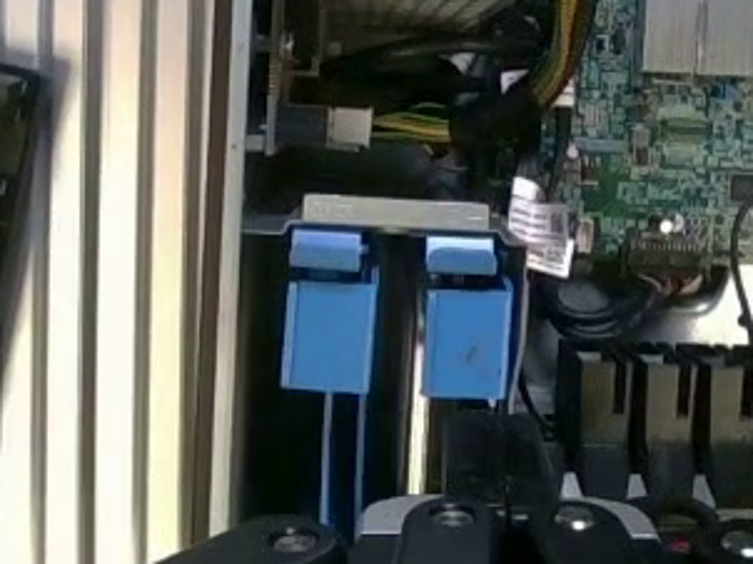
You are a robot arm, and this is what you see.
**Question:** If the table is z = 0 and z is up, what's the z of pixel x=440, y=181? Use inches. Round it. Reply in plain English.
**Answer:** It's 3 in up.

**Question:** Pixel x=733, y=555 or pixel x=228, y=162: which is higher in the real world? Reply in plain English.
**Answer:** Pixel x=733, y=555 is higher.

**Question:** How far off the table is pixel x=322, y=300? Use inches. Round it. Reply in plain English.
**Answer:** Its height is 6 in.

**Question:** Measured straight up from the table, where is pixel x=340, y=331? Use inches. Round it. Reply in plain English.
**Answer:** Its height is 6 in.

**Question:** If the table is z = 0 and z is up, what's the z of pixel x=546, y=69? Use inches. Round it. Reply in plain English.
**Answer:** It's 4 in up.

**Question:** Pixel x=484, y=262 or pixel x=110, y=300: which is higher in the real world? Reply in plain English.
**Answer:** It's pixel x=484, y=262.

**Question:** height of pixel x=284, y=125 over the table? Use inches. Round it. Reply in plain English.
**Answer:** Its height is 6 in.

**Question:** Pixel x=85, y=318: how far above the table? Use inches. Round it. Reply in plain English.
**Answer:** Its height is 0 in.

